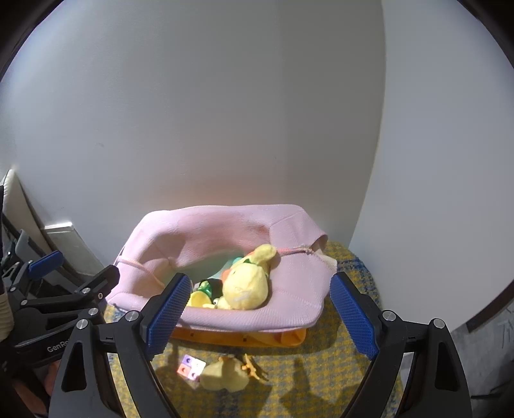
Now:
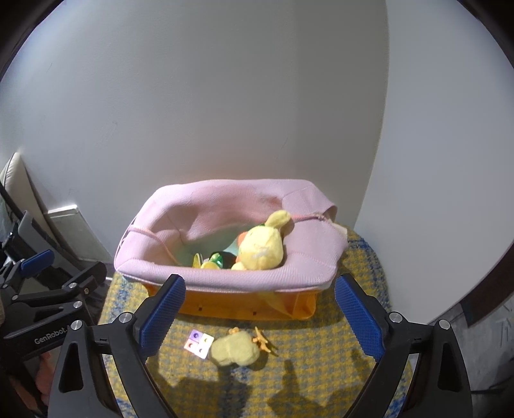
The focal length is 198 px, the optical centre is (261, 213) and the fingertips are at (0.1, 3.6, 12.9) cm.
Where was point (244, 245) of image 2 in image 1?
[227, 285]
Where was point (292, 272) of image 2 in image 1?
[275, 313]
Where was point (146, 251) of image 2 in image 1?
[134, 283]
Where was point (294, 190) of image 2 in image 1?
[282, 218]
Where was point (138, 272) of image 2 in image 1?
[127, 307]
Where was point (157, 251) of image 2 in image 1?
[146, 282]
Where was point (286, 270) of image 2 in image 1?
[269, 311]
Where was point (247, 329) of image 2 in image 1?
[237, 356]
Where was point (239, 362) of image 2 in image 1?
[230, 387]
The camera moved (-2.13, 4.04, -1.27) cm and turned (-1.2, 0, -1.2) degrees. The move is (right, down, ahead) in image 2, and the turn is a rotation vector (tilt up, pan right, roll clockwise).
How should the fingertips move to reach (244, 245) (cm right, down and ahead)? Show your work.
In image 1: (227, 285)
Lens distortion: too large to triangulate
Estimated depth ≈ 24.3 cm
Right of the camera = (x − centre x) × depth / focal length = (244 − 261) × 24.3 / 198 = -2.1 cm
Down from the camera = (y − centre y) × depth / focal length = (245 − 213) × 24.3 / 198 = 3.9 cm
From the fingertips = (right, down, depth) − fingertips = (-2.1, 3.9, 24.3) − (0.1, 3.6, 12.9) = (-2.2, 0.3, 11.4) cm
Between the fingers? no
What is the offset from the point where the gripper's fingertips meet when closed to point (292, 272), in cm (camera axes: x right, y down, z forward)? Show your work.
In image 1: (275, 313)
Lens distortion: too large to triangulate
Estimated depth ≈ 21.2 cm
Right of the camera ≈ 3.4 cm
Down from the camera ≈ 6.6 cm
From the fingertips = (right, down, depth) − fingertips = (3.4, 6.6, 21.2) − (0.1, 3.6, 12.9) = (3.3, 3.0, 8.3) cm
Between the fingers? no
